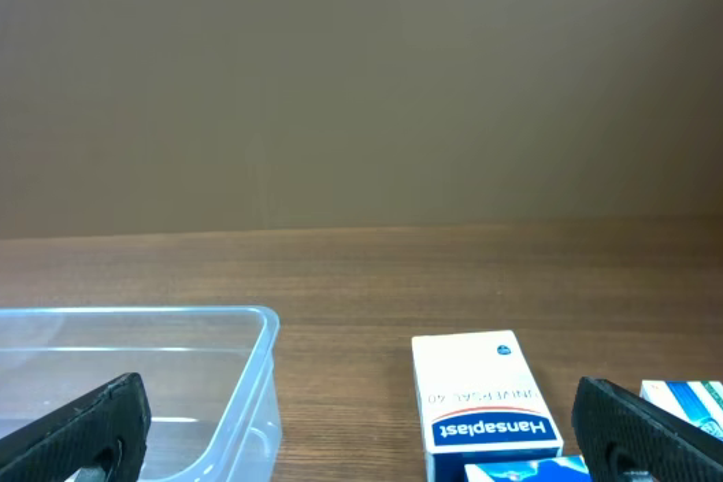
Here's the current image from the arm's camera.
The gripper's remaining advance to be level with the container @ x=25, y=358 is 7.0 in.
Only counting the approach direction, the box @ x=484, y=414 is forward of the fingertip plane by 5.3 in.
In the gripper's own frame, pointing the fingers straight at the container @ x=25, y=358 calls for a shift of 9.9 in to the left and 5.6 in down.
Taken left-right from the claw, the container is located 9.9 in to the left.
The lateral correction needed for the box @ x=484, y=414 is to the right.
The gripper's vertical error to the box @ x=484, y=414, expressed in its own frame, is 5.8 in down.
